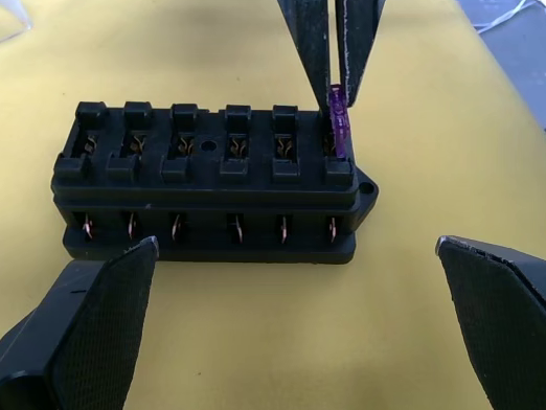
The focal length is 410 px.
Depth estimate for the purple fuse at (338, 133), please. Give it in millimetres. Answer: roughly 121 millimetres
Please report the distance between the lens and the spot at pixel (345, 40). Give it in millimetres. Answer: roughly 111 millimetres
Depth to the spot at pixel (354, 16), please. Give it in millimetres. Answer: roughly 108 millimetres
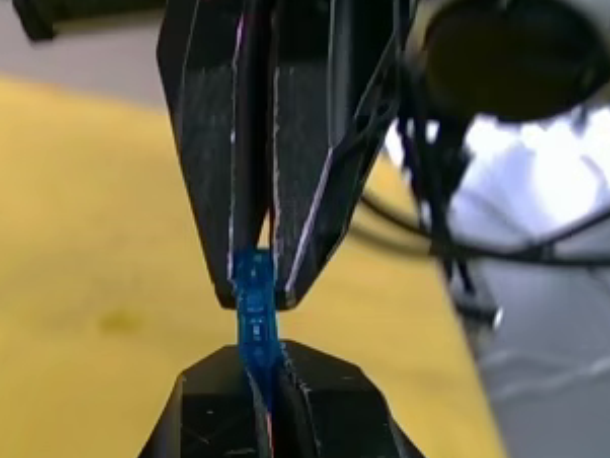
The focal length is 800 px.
Depth estimate for the teal fuse at (252, 311), please. Give it in millimetres. Answer: roughly 89 millimetres
Please report the distance between the lens and the spot at pixel (463, 446). Give it in millimetres. Answer: roughly 331 millimetres
Depth to the spot at pixel (315, 236), please. Give it in millimetres. Answer: roughly 94 millimetres
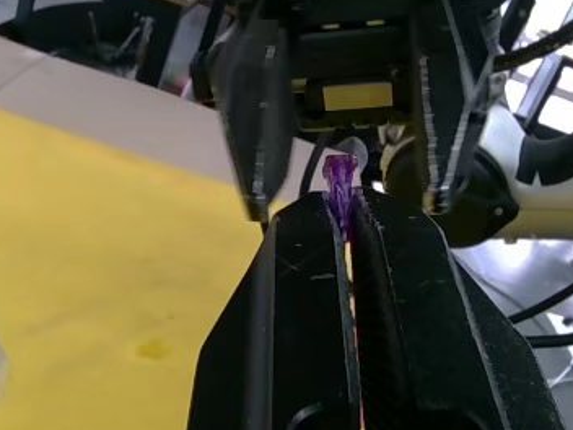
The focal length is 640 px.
Depth estimate for the purple fuse at (339, 193), please. Give it in millimetres. Answer: roughly 94 millimetres
Please report the distance between the lens and the spot at pixel (441, 264). Give it in millimetres. Answer: roughly 72 millimetres
Depth to the spot at pixel (144, 326), please. Give it in millimetres. Answer: roughly 359 millimetres
